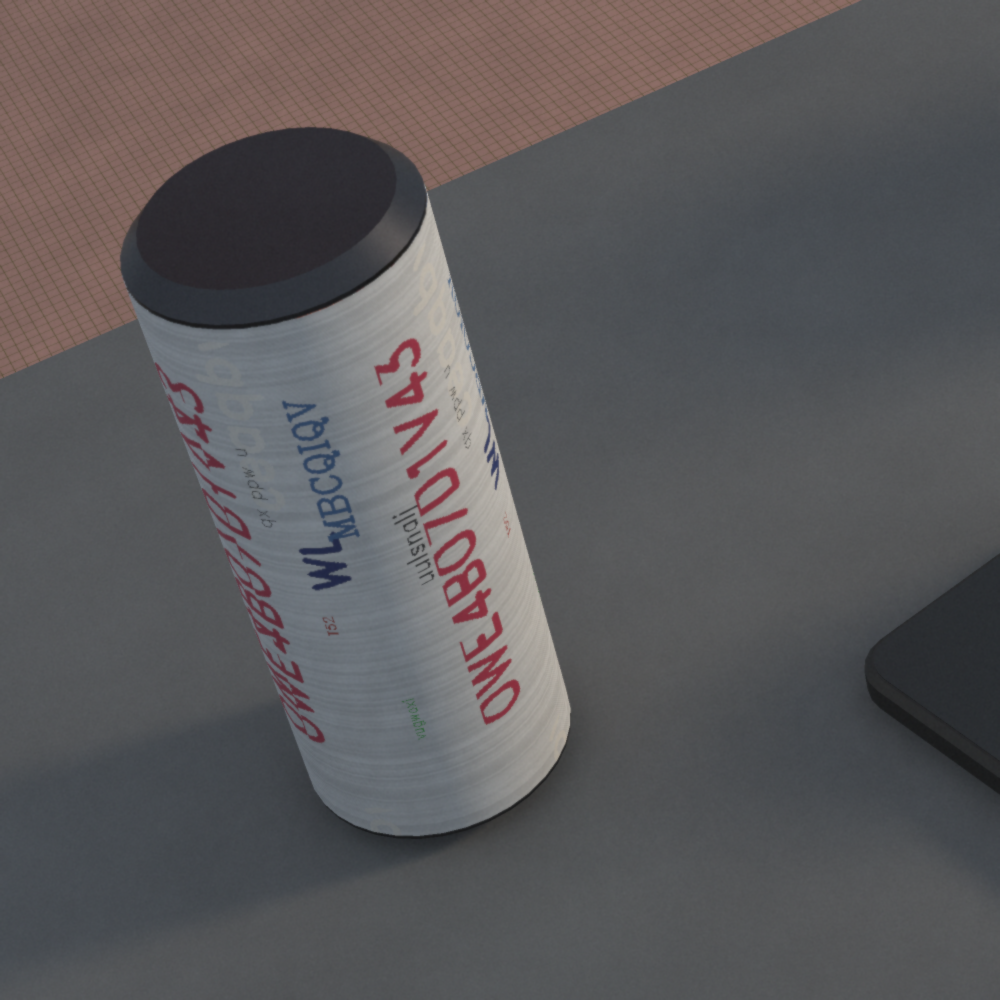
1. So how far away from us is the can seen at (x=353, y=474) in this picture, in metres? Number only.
0.474
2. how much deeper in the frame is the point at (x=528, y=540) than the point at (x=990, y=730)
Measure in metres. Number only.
0.079
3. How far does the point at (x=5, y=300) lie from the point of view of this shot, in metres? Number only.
2.367
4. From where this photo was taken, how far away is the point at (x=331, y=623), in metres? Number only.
0.497
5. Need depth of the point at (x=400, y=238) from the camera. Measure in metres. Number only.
0.459
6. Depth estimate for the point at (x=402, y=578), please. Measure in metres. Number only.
0.491
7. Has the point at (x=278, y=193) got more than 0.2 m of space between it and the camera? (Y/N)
Y
